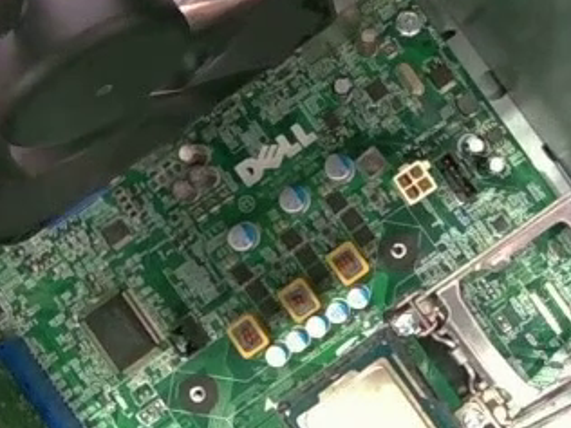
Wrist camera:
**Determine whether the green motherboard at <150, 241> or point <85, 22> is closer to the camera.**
point <85, 22>

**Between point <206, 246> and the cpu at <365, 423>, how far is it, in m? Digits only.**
0.072

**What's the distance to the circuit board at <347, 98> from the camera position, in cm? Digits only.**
22.0

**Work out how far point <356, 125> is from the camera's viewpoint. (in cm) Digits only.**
22.0

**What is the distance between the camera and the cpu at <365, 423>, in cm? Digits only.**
21.4

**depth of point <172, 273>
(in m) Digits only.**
0.226

